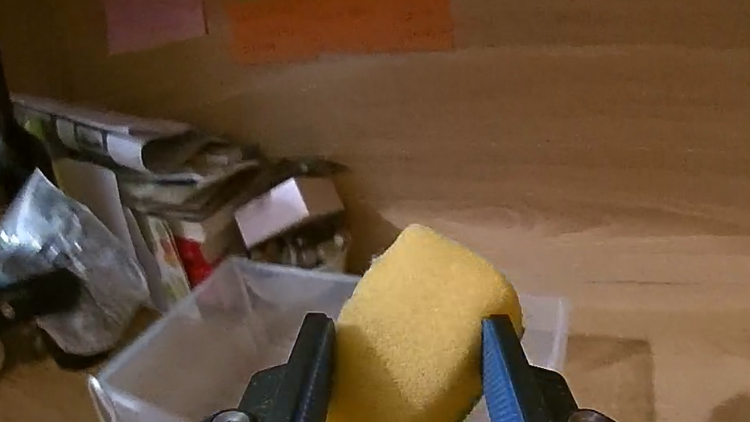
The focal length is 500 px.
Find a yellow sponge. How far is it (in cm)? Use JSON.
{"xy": [405, 382], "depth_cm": 11.2}
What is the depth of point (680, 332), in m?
0.351
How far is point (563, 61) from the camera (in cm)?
36.3
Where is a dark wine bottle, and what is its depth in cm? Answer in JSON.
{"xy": [12, 153], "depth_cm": 30.1}
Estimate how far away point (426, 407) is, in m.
0.109
